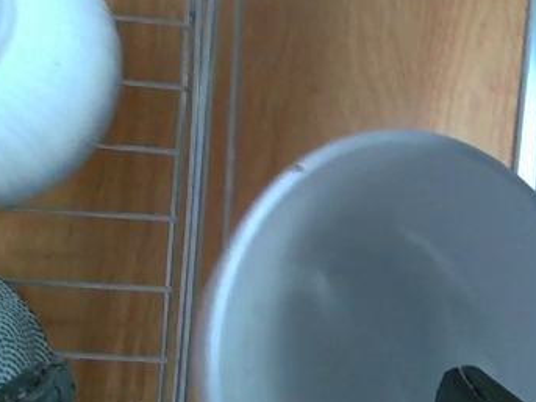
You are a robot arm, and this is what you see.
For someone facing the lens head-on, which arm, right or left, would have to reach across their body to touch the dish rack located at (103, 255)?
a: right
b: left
b: left
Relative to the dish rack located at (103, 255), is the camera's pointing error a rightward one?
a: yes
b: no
a: yes
